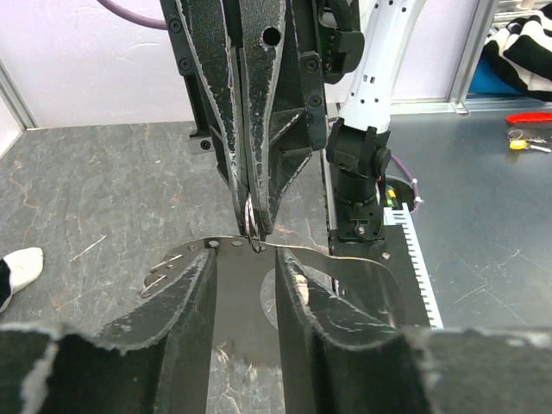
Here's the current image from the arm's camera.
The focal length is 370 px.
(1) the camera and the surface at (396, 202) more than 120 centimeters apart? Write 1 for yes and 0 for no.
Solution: 0
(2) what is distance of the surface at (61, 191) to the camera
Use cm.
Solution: 69.4 centimeters
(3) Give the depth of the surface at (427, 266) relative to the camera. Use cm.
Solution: 54.3 centimeters
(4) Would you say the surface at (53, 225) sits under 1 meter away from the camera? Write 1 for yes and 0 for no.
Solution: 1
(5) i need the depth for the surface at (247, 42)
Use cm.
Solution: 15.3 centimeters
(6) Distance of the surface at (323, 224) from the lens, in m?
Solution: 0.608 meters
